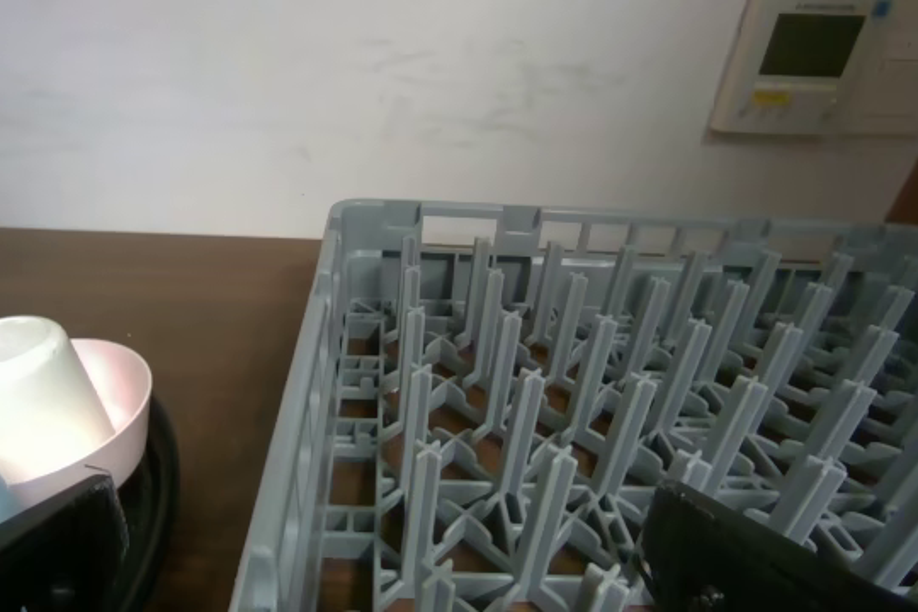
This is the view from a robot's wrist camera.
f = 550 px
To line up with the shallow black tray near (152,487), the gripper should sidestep left.
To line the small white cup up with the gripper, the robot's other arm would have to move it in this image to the right.
